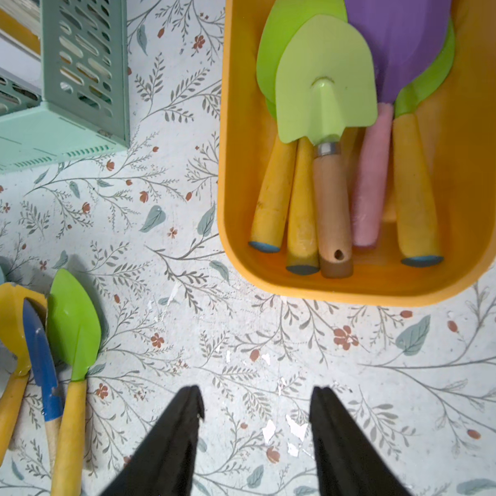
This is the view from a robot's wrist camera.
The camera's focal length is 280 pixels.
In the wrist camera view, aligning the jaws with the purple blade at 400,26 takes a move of 9.9 cm to the right and 12.8 cm up.
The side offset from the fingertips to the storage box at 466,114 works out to 13.2 cm to the right.
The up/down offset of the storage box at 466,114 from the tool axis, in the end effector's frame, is 7.7 cm up.
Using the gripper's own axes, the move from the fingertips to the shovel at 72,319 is 20.1 cm to the left, 11.5 cm down and 17.0 cm forward.
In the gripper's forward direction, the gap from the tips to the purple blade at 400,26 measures 17.7 cm.
